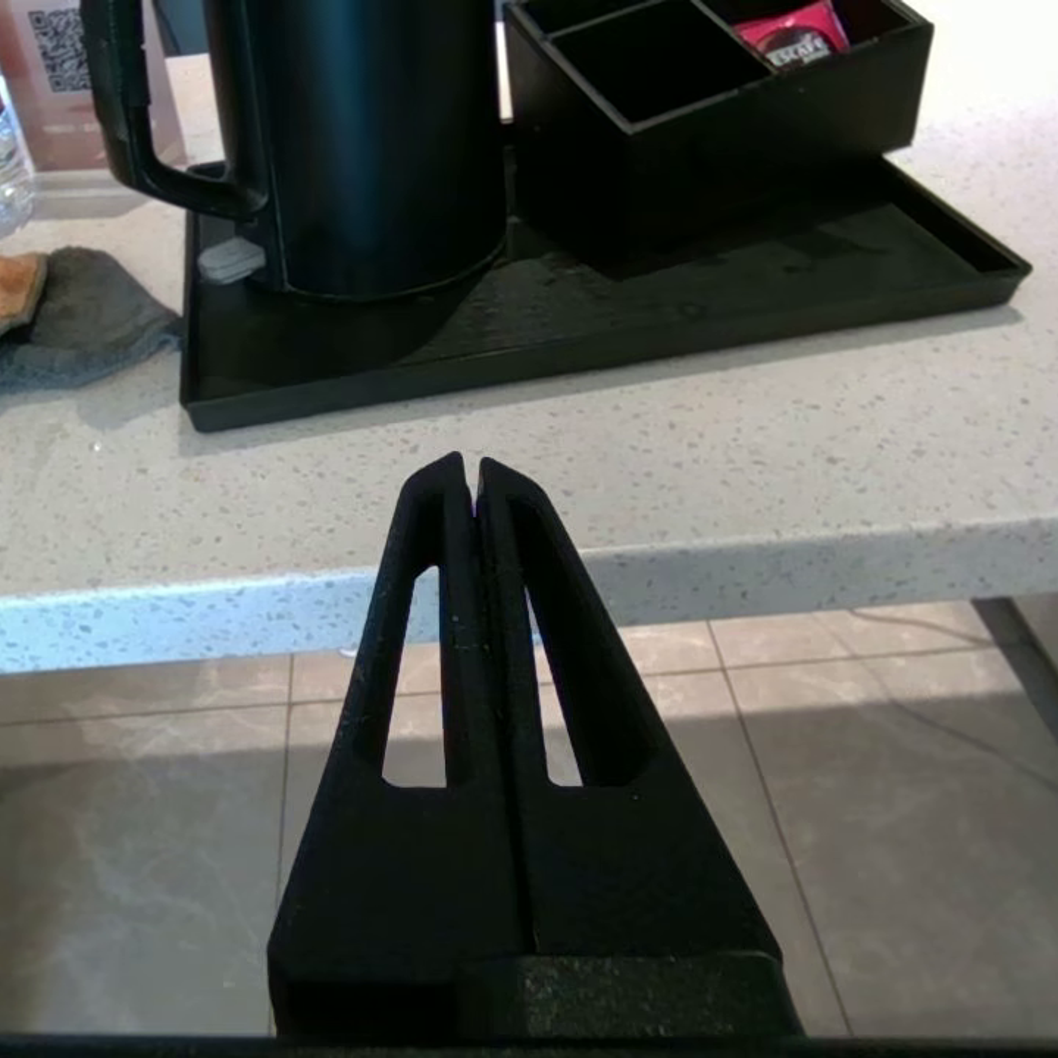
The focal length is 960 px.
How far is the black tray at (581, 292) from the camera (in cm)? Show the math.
True size ≈ 37.3 cm
Opposite edges: (187, 323), (1022, 259)
Size in pixels = sqrt((1022 - 187)^2 + (323 - 259)^2) = 837 px
Depth = focal length * true size / size in pixels = 960 * 37.3 / 837 = 42.8 cm
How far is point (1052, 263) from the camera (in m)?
0.43
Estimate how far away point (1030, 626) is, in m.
1.31
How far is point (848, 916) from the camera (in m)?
1.12
